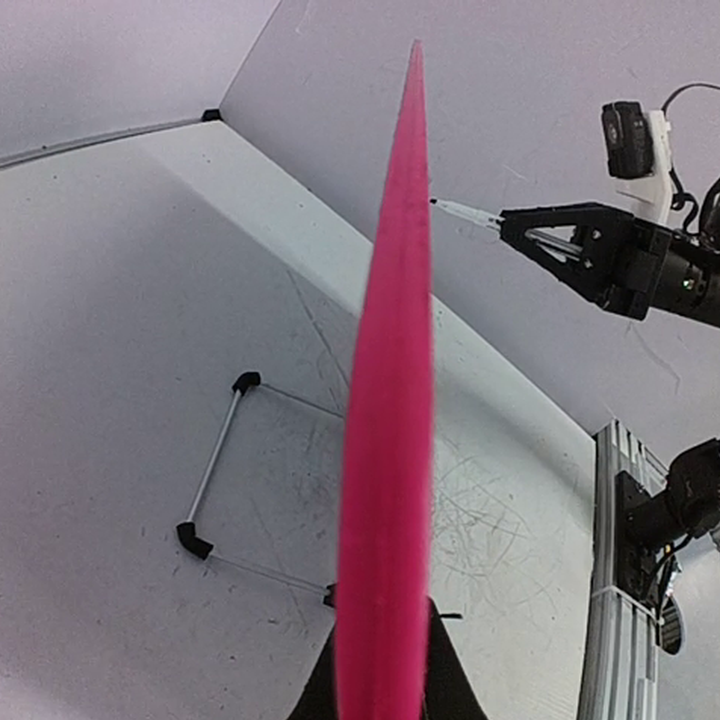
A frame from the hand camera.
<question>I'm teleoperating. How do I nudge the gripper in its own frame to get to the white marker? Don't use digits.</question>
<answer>Right by six centimetres / up by three centimetres / forward by twenty-nine centimetres</answer>
